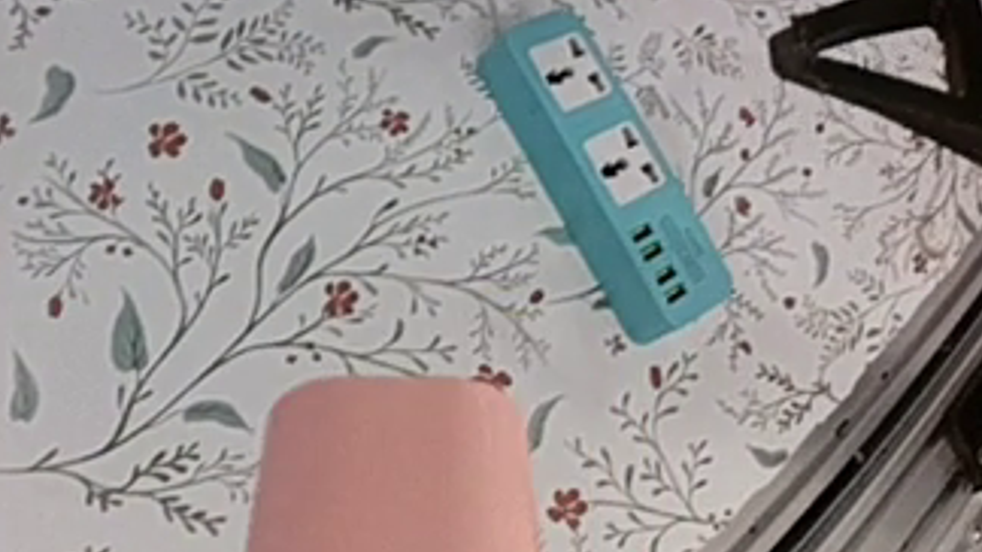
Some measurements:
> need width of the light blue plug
Somewhere near 55 millimetres.
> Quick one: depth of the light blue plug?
It's about 453 millimetres away.
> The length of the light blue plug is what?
156 millimetres or so.
